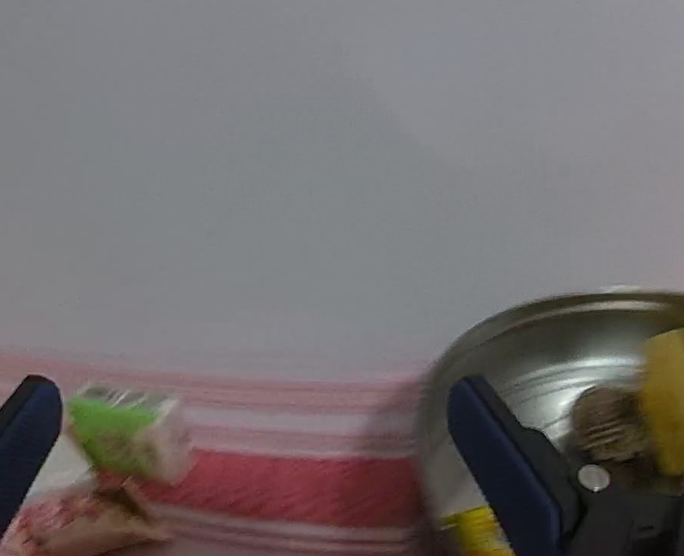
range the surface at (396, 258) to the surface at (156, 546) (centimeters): 24.5
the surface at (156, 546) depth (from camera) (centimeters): 20.2
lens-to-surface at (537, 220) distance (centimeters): 32.5
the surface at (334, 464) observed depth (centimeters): 26.6
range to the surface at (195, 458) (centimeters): 26.9
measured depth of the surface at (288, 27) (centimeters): 27.9
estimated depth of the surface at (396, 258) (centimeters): 34.0
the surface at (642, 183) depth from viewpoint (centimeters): 30.8
